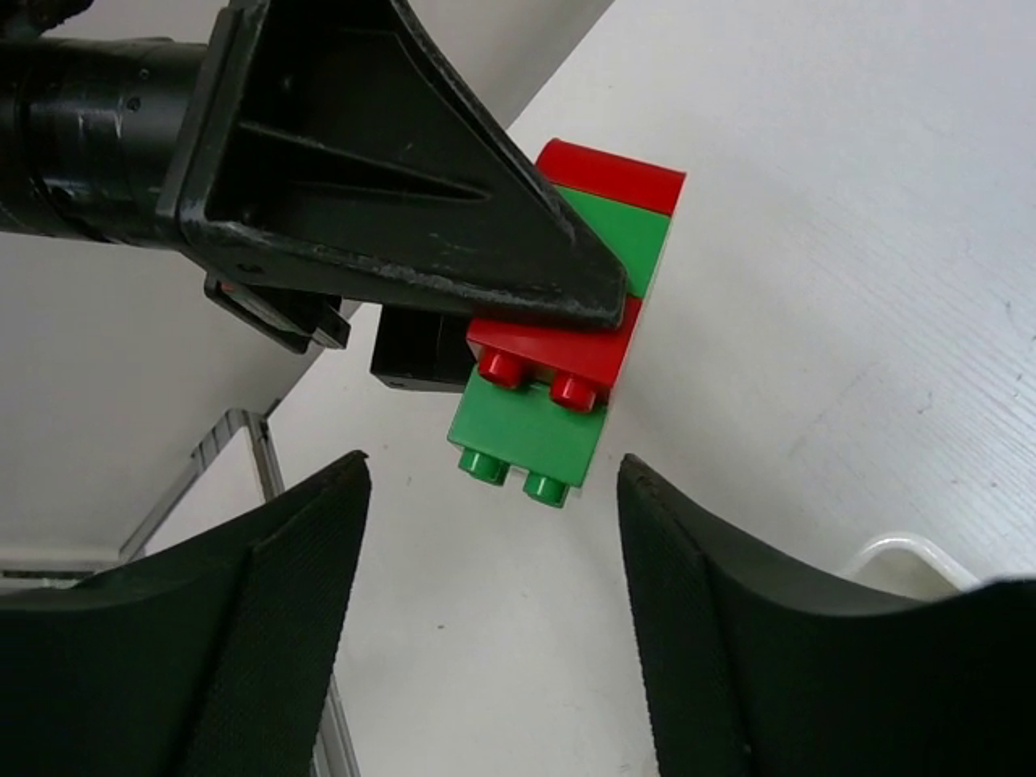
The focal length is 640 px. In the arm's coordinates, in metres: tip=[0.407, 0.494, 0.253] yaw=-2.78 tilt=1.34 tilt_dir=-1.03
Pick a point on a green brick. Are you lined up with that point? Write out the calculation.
Green brick: at (505, 428)
Where the gripper would land if lowered vertically: (491, 468)
Offset right in the picture ≈ 0.010 m
Offset up in the picture ≈ 0.005 m
Picture right, in the arm's axes = (cos(yaw), sin(yaw)) = (cos(-2.78), sin(-2.78)) = (-0.935, -0.354)
Picture up, in the arm's axes = (-sin(yaw), cos(yaw)) = (0.354, -0.935)
Move = offset right × picture right + offset up × picture up = 0.010 × (-0.935, -0.354) + 0.005 × (0.354, -0.935) = (-0.008, -0.008) m
Goal = tip + move = (0.407, 0.494) + (-0.008, -0.008) = (0.399, 0.486) m
Distance to move = √((-0.008)² + (-0.008)²) = 0.011 m
Lined up (within 0.02 m)? 0.011 < 0.02, so yes
